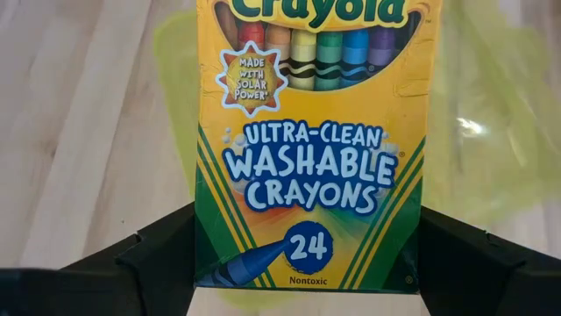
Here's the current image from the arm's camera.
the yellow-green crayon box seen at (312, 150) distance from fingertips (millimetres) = 32
